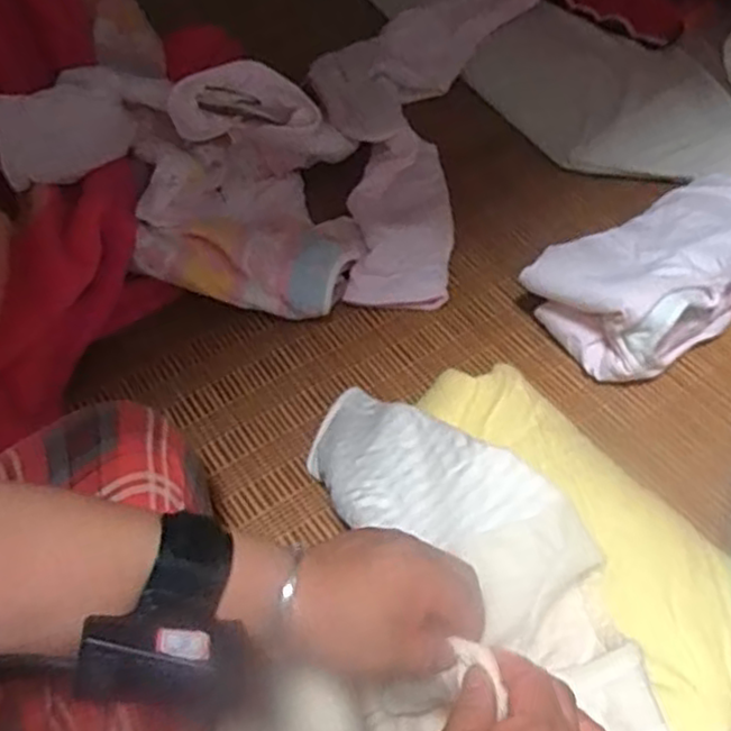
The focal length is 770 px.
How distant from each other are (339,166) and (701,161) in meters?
0.405

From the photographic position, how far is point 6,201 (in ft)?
2.287

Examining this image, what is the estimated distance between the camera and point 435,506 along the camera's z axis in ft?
1.660

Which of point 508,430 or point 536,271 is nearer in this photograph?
point 508,430

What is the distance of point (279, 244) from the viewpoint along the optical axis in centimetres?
73.2

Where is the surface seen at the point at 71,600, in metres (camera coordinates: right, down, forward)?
(-0.127, 0.101, 0.330)

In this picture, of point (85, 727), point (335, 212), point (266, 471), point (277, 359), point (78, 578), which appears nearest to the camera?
point (78, 578)

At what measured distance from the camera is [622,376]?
0.692m

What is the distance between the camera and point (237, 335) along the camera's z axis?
2.412 ft

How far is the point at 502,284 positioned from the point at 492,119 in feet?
0.854

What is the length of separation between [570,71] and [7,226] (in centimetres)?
67.1

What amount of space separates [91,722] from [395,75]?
755 millimetres

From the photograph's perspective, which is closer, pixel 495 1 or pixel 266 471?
pixel 266 471

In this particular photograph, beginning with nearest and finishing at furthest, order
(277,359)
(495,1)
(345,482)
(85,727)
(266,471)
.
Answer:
(85,727) → (345,482) → (266,471) → (277,359) → (495,1)

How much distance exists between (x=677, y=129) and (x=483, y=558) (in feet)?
2.067

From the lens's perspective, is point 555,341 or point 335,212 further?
point 335,212

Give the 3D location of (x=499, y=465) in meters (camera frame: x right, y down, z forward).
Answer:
(0.089, 0.066, 0.512)

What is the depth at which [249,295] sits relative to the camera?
715 millimetres

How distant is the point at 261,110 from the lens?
0.712 m

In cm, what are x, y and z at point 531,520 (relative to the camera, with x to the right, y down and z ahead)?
(10.3, 9.6, 47.9)

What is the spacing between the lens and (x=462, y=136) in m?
0.909

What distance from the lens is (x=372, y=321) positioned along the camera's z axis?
74.8 centimetres

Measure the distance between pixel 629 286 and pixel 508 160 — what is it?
0.299 m
